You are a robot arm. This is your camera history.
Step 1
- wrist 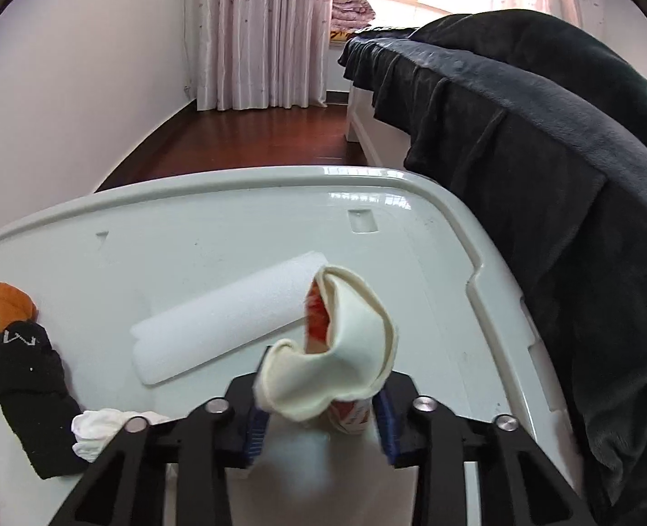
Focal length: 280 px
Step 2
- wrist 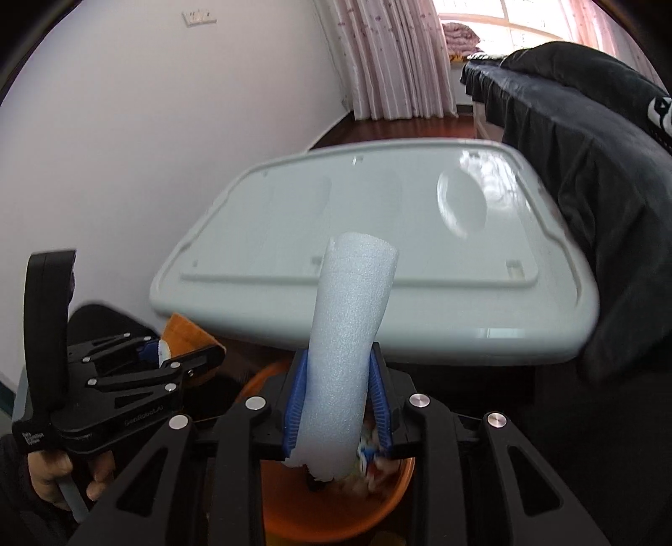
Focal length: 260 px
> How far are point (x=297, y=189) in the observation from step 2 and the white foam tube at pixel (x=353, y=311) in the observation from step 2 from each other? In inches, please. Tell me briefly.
About 15.7 inches.
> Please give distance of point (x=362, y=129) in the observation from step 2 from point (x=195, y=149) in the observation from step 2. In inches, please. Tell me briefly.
56.7 inches or so.
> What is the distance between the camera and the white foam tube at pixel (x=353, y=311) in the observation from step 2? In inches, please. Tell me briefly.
Looks like 4.6 inches.
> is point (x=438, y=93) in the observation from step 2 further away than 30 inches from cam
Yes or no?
yes
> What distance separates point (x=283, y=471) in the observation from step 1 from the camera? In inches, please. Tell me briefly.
That's 3.9 inches.
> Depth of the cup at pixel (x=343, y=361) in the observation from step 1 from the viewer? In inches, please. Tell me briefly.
It's roughly 2.7 inches from the lens.
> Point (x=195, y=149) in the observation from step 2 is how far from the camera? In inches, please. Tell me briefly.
26.5 inches.
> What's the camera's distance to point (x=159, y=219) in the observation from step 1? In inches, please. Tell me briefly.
That's 8.2 inches.
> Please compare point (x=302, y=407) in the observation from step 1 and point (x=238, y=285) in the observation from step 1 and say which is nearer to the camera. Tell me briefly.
point (x=302, y=407) in the observation from step 1
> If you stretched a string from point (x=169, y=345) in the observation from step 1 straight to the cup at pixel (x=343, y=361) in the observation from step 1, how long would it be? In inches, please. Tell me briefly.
~3.9 inches
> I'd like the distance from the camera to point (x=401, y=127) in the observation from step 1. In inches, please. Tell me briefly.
18.7 inches from the camera.
